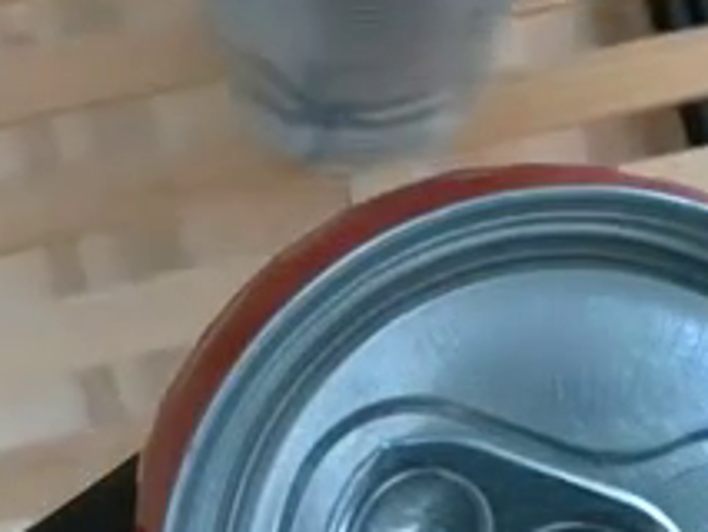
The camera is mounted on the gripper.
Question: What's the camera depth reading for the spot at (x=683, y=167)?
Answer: 23.6 cm

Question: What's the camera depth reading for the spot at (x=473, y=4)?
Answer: 15.6 cm

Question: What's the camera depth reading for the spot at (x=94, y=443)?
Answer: 22.3 cm

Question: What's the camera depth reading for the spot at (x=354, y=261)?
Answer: 6.9 cm

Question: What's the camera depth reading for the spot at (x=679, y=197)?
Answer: 6.9 cm

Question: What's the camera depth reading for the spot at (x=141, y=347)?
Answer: 22.6 cm

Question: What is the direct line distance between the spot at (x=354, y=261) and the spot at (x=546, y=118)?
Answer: 17.7 cm

